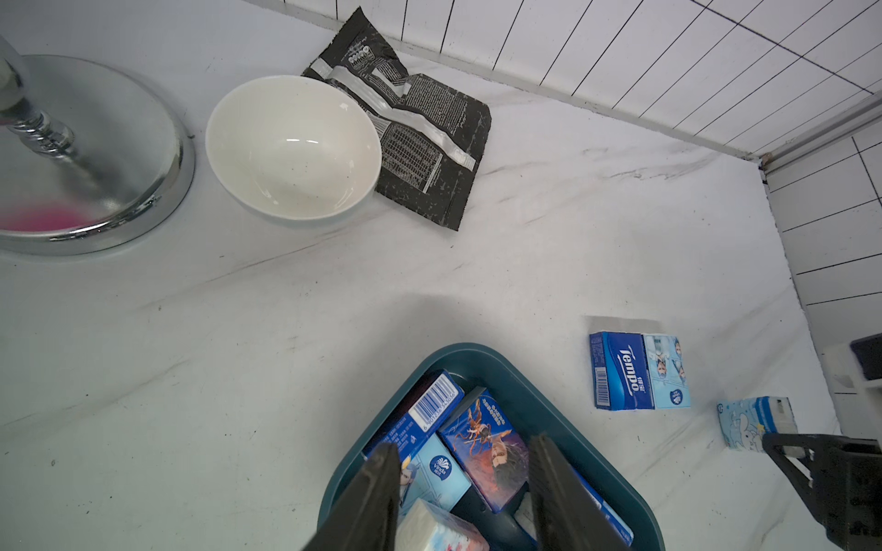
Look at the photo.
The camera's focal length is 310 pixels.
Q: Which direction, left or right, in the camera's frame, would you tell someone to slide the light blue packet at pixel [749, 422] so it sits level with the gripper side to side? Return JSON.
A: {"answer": "left"}
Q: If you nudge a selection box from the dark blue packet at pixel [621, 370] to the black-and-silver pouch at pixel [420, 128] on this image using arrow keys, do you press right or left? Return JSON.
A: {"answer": "left"}
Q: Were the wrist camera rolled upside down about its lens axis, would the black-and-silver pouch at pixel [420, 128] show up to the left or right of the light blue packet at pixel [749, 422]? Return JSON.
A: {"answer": "right"}
